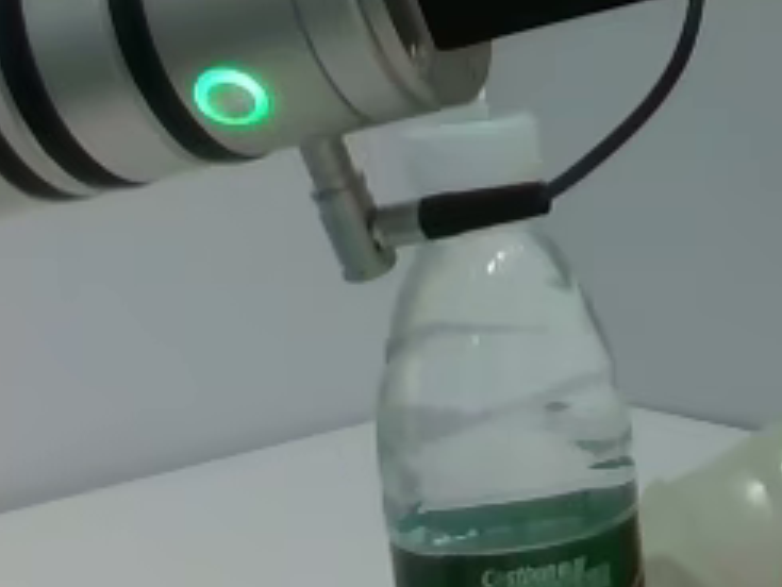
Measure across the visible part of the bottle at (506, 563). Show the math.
Real span ≈ 5.5 cm
Endpoints: (397, 575), (635, 549)
Apparent span = √((635 − 397)² + (575 − 549)²) = 239 px
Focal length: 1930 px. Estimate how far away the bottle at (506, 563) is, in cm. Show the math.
Distance = focal length × real span ÷ apparent span = 1930 × 5.5 ÷ 239 = 44.4 cm
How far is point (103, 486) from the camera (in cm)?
88.7
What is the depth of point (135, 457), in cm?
89.7
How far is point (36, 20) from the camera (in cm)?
35.7
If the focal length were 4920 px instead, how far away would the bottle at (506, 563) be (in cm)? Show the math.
Distance = focal length × real span ÷ apparent span = 4920 × 5.5 ÷ 239 = 113.2 cm
